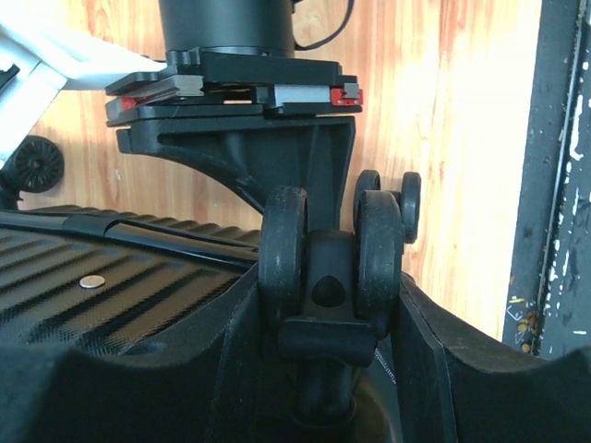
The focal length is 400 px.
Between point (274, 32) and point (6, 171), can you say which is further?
point (6, 171)

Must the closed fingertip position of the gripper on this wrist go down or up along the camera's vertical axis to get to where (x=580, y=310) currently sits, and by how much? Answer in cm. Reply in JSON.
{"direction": "down", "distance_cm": 4.8}

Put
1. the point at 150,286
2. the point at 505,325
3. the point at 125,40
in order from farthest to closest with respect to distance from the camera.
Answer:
the point at 125,40 > the point at 505,325 > the point at 150,286

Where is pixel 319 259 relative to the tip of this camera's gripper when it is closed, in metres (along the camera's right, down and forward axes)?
(-0.008, -0.009, -0.029)

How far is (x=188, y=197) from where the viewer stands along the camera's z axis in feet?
1.215

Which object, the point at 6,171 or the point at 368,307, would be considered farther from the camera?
the point at 6,171

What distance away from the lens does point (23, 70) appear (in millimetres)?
136

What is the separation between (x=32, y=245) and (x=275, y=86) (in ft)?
0.508

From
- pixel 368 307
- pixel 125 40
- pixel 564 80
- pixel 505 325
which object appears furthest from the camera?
pixel 125 40

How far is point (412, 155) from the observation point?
0.997 ft

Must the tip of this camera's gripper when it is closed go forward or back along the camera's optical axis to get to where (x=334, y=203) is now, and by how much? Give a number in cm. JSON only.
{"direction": "forward", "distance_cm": 6.7}

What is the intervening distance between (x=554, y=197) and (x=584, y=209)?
0.022m

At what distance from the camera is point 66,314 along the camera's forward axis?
0.158 m

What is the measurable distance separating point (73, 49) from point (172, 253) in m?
0.106

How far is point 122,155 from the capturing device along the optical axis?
385 millimetres

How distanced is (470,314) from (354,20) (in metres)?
0.247

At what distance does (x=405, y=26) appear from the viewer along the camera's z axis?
11.50 inches

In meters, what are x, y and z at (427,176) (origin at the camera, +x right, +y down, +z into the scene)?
(0.103, -0.035, 0.303)

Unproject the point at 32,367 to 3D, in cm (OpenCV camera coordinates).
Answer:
(-2.2, 1.2, 3.5)

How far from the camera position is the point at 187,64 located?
14.0 centimetres

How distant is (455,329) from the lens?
79 millimetres

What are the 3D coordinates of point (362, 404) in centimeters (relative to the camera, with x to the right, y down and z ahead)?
(2.1, 5.6, 11.9)

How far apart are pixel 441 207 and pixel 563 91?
120mm

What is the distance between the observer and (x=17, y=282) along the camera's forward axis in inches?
7.09

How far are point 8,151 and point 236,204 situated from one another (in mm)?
225

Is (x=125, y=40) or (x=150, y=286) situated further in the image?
(x=125, y=40)

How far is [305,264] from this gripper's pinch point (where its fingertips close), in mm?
31
